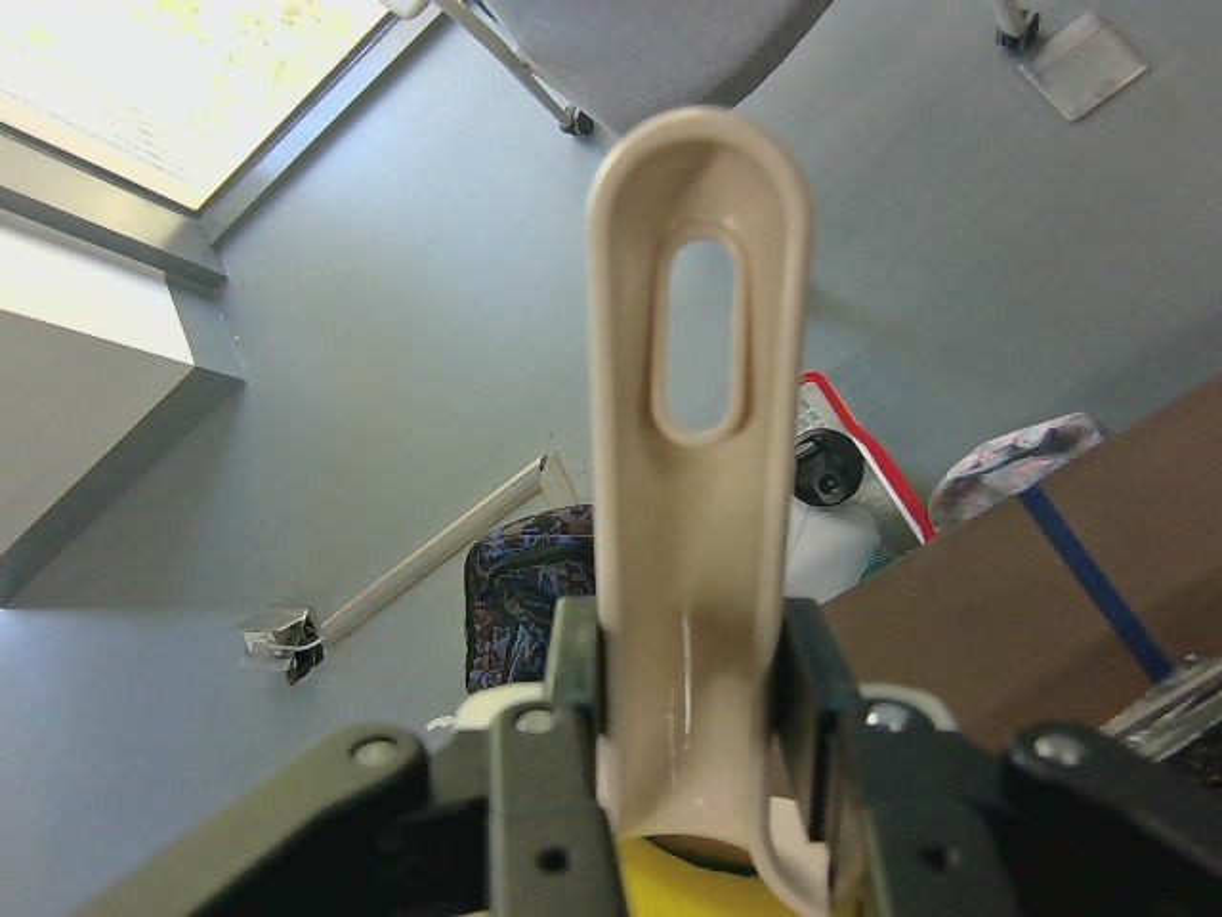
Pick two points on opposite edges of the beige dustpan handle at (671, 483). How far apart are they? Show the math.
Actual size ~ 2.9 cm
Edge pixels: (596, 483), (789, 483)
Size in pixels = 789 - 596 = 193 px
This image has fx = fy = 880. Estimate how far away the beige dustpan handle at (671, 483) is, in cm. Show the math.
Distance from the camera = focal length * actual size / size in pixels = 880 * 2.9 / 193 = 13.2 cm
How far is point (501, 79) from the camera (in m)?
1.785
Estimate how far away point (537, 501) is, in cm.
153.9
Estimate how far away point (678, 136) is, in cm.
11.8
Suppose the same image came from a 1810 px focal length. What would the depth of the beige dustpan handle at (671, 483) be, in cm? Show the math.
Distance from the camera = focal length * actual size / size in pixels = 1810 * 2.9 / 193 = 27.2 cm
